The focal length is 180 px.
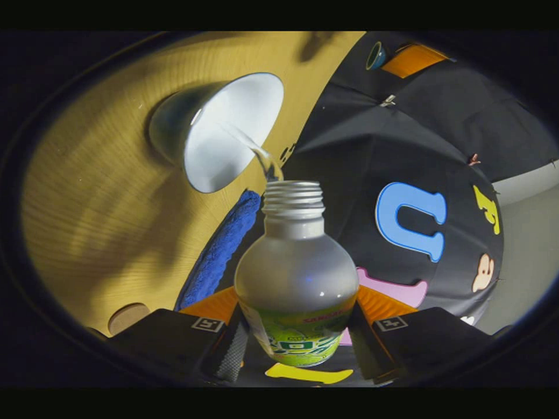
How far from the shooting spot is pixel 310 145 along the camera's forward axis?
1.973 ft

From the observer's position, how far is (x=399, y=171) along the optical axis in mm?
485

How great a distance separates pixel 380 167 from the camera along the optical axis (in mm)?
513

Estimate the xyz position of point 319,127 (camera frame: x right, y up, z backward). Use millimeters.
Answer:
(138, 348, -567)

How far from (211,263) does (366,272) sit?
0.39m

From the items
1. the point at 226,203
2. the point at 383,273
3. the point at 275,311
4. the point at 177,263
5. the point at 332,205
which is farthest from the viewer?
the point at 332,205

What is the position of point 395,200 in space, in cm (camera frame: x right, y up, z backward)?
(37.2, 4.2, -47.8)

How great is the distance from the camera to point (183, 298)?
0.21 m

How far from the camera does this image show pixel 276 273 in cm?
7.6

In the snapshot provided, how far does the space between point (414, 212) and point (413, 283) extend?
274 millimetres

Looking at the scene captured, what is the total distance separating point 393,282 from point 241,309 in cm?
47.9

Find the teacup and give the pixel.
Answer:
(226, 131)

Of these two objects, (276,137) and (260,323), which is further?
(276,137)

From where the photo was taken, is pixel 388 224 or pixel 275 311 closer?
pixel 275 311

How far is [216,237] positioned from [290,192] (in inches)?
9.15

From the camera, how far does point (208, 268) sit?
259mm

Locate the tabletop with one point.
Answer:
(98, 233)

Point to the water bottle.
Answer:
(296, 273)

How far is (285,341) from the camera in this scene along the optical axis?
0.245 ft

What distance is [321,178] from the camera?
0.61 metres
